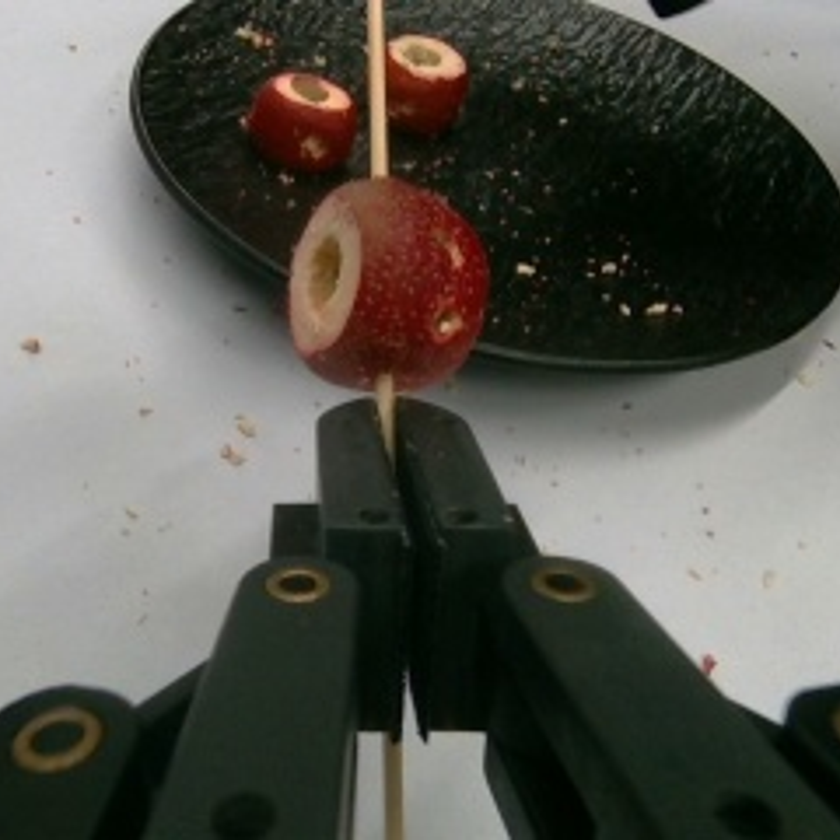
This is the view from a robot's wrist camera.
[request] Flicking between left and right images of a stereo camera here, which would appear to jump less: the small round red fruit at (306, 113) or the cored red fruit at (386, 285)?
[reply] the small round red fruit
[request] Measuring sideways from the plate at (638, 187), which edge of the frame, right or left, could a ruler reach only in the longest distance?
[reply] left
